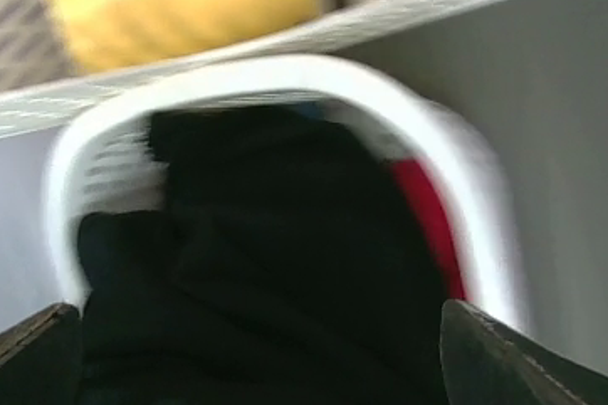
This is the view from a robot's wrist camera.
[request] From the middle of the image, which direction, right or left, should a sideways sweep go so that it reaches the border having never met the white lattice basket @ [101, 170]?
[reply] right
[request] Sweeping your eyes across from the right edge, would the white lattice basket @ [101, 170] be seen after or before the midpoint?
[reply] after
